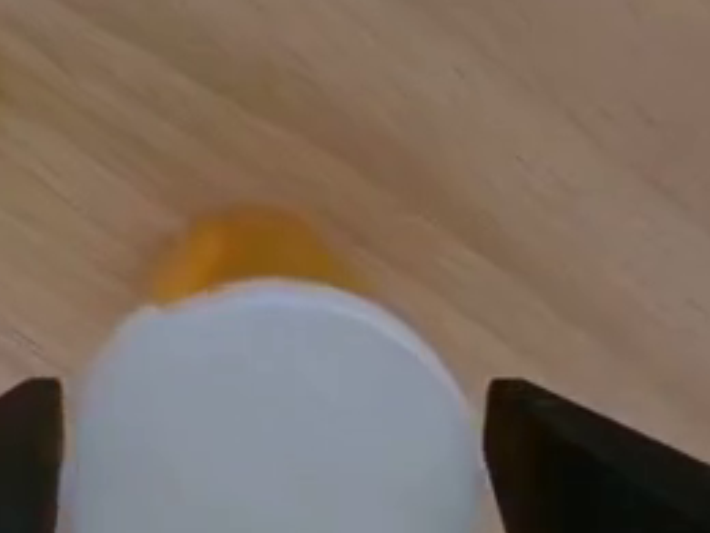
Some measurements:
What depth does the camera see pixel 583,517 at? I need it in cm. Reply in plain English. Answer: From where the picture was taken, pixel 583,517 is about 8.9 cm away.
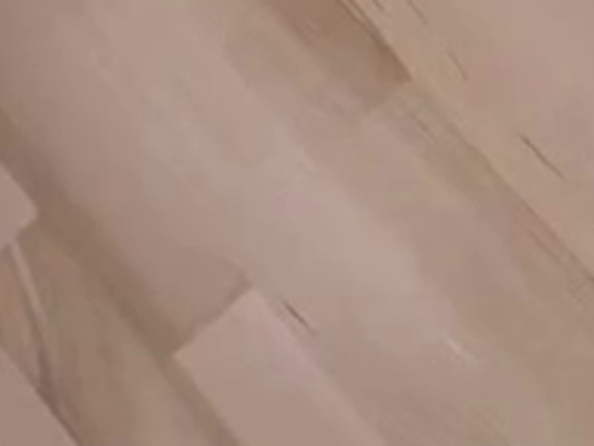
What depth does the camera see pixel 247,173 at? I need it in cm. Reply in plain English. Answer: From where the picture was taken, pixel 247,173 is about 37.8 cm away.
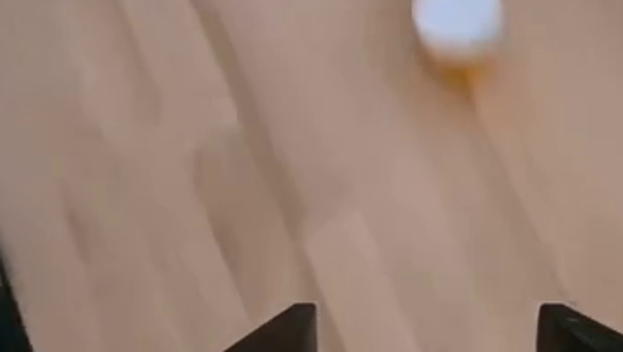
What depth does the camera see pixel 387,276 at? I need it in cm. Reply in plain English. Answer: From where the picture was taken, pixel 387,276 is about 35.7 cm away.
